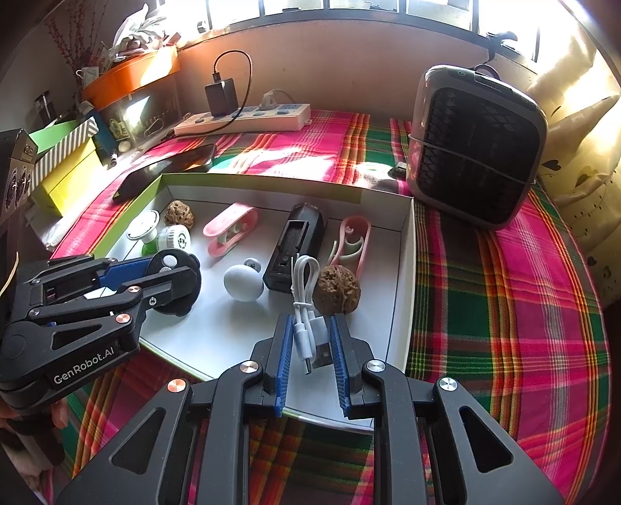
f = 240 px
Operator: How far is the surface at <441, 321> from me, looking through this camera?
A: 7 cm
B: 13 cm
Robot: B: 13 cm
Operator: How far is the surface at <337, 345> from me, looking through this camera?
A: 16 cm
B: 29 cm
C: 9 cm
D: 51 cm
Robot: C: 9 cm
Operator: How far is the surface at <395, 89> from me, looking through this camera?
A: 34 cm
B: 20 cm
Robot: A: 34 cm
Operator: How far is the surface at <292, 226> from me, looking through this camera?
A: 28 cm
B: 16 cm
Robot: B: 16 cm
Operator: How far is the surface at <433, 130> from me, looking through this camera?
A: 14 cm
B: 9 cm
Robot: A: 14 cm
Operator: How far is the surface at <158, 103> from me, looking through this camera?
A: 73 cm
B: 39 cm
Robot: B: 39 cm
Operator: At what distance from the camera does the surface at <418, 406> appear?
A: 6 cm
B: 27 cm
C: 56 cm
D: 13 cm
Robot: A: 6 cm
